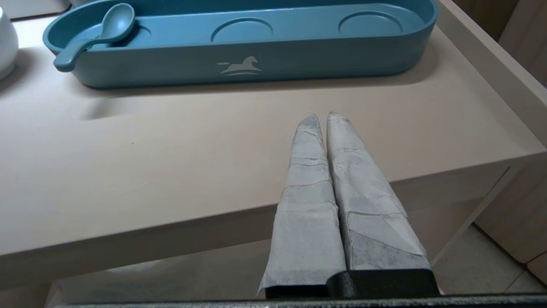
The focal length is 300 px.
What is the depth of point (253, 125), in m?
0.286
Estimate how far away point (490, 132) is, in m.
0.265
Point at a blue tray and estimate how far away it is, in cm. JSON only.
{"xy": [290, 17], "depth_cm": 35.3}
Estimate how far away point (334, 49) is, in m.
0.288
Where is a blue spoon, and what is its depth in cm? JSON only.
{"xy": [118, 19], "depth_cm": 35.6}
